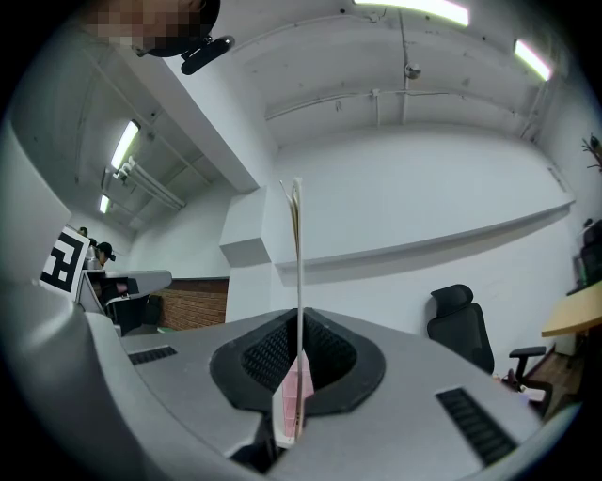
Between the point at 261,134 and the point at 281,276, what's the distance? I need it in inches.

Somewhere around 61.2 inches.

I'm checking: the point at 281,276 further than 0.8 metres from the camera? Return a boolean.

True

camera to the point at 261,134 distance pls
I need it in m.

Its depth is about 1.382 metres.

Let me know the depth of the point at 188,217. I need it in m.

Maybe 2.024 metres.

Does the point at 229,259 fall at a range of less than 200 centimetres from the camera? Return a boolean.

True

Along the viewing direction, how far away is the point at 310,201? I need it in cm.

121.9 centimetres.

